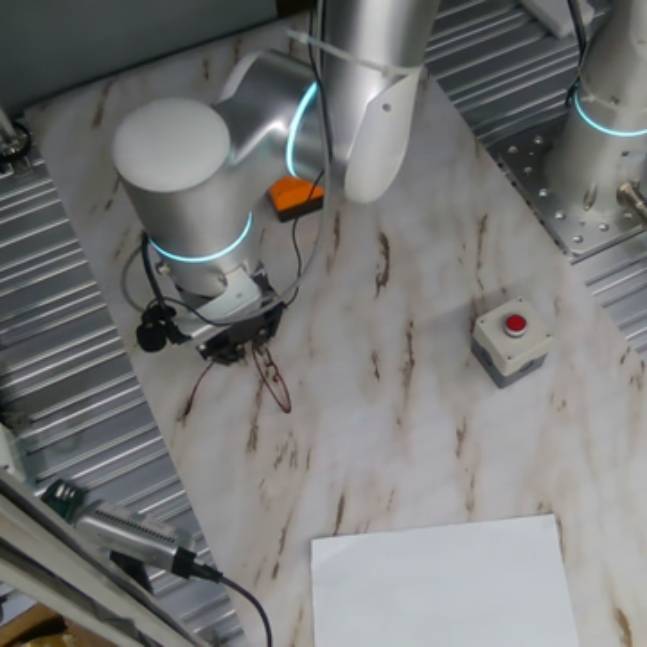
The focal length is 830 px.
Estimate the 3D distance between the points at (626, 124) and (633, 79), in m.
0.078
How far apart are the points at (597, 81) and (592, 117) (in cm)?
5.8
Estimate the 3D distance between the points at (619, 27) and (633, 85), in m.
0.079
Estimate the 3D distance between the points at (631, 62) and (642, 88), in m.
0.046
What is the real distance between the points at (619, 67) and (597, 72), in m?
0.037
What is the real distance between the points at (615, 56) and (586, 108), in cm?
10.2
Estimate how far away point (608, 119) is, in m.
1.070
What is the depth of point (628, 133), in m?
1.086
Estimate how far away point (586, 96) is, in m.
1.071
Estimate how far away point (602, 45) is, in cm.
100.2
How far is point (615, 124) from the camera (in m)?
1.074
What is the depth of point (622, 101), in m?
1.037
